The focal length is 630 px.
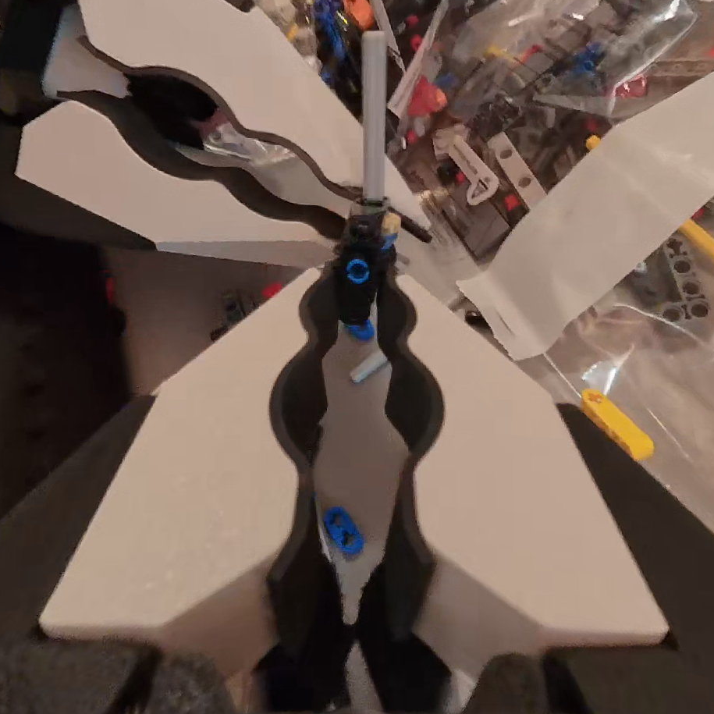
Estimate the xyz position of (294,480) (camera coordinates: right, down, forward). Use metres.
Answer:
(-0.008, 0.016, 0.081)

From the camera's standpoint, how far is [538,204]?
209mm

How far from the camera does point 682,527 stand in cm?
7.5

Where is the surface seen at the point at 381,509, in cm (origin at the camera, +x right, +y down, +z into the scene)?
(0.8, 4.8, 20.1)

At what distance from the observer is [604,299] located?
20.0cm

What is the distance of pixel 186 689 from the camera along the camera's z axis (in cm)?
5.9

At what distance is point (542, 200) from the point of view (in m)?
0.208

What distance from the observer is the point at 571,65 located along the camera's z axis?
232 millimetres

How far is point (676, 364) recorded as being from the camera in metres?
0.190

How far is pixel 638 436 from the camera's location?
169 mm

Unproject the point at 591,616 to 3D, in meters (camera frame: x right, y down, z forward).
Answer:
(0.024, 0.027, 0.066)

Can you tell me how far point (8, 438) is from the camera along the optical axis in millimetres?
236
